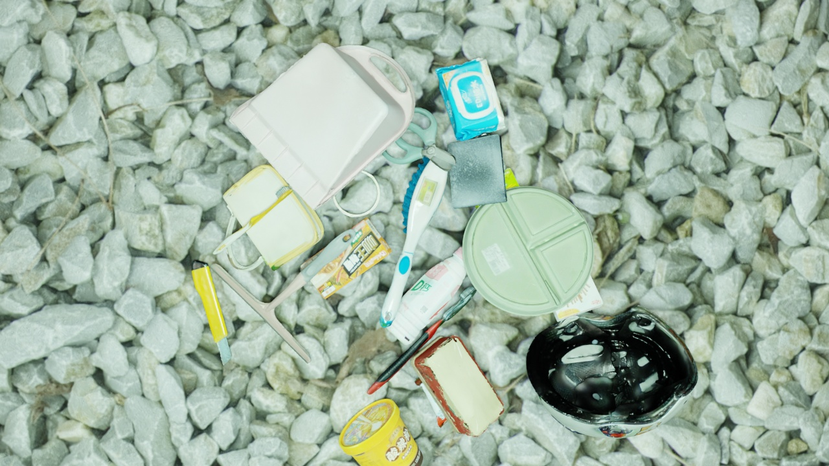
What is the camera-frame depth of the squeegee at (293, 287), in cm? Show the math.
Edge pixels: (211, 268), (355, 231)
Actual span parallel to the image plane ≈ 25.4 cm
Span in pixels = √((355 - 211)² + (268 - 231)²) = 149 px
Focal length ≈ 590 px
Distance from the camera = focal length × actual span / span in pixels = 590 × 25.4 / 149 = 100.6 cm
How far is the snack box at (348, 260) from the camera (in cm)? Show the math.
Edge pixels: (313, 285), (380, 234)
Actual span parallel to the image plane ≈ 14.8 cm
Span in pixels = √((380 - 313)² + (285 - 234)²) = 84 px
Distance from the camera = focal length × actual span / span in pixels = 590 × 14.8 / 84 = 104.0 cm
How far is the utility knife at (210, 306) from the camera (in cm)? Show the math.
Edge pixels: (196, 260), (226, 364)
Actual span parallel to the image plane ≈ 19.3 cm
Span in pixels = √((226 - 196)² + (364 - 260)²) = 108 px
Distance from the camera = focal length × actual span / span in pixels = 590 × 19.3 / 108 = 105.4 cm
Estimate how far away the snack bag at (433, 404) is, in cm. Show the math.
Edge pixels: (418, 378), (443, 424)
Actual span parallel to the image plane ≈ 9.6 cm
Span in pixels = √((443 - 418)² + (424 - 378)²) = 52 px
Distance from the camera = focal length × actual span / span in pixels = 590 × 9.6 / 52 = 108.9 cm
